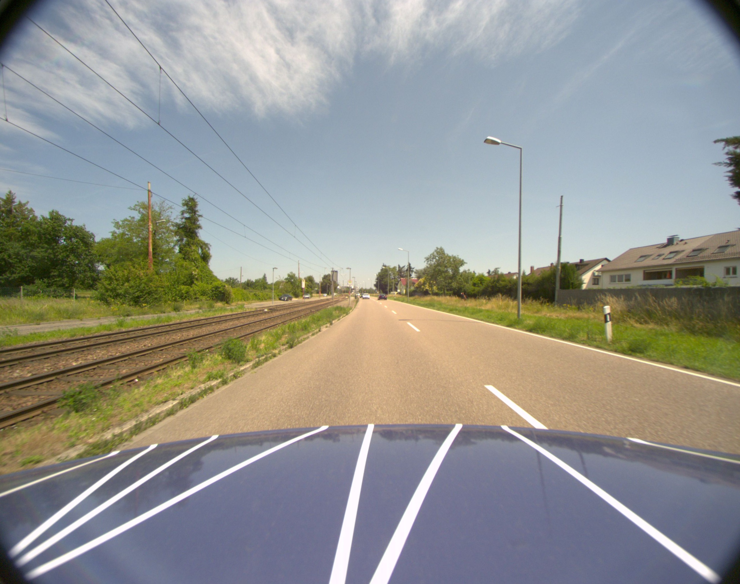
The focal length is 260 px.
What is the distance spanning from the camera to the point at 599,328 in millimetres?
10472

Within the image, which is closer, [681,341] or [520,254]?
[681,341]

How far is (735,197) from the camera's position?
419 inches

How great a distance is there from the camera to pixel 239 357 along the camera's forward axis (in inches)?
213

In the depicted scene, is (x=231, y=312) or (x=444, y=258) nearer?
(x=231, y=312)

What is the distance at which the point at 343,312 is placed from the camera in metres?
18.0

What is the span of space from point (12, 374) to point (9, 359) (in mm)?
2019

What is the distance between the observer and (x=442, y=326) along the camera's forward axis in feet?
40.9

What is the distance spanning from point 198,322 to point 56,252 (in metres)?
49.3

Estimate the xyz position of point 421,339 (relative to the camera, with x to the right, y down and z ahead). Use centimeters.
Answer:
(173, 154, 903)

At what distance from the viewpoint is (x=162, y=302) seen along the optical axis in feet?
73.7

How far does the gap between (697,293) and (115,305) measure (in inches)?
1428

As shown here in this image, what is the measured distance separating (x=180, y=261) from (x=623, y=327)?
4599cm

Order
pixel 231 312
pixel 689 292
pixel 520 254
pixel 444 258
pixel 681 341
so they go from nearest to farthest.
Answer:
pixel 681 341 < pixel 520 254 < pixel 689 292 < pixel 231 312 < pixel 444 258

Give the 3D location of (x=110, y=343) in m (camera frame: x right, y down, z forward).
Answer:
(-9.28, 1.71, 9.23)

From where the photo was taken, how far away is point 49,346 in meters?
8.26

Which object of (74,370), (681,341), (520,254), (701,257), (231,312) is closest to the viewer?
(74,370)

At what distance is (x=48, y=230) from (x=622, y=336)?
223 feet

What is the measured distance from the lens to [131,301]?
20.6m

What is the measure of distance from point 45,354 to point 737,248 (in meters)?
61.2

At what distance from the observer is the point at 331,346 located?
8.12 metres

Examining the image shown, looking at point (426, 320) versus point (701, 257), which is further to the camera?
point (701, 257)

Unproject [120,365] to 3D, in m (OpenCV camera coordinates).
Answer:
(-6.02, 1.68, 6.23)
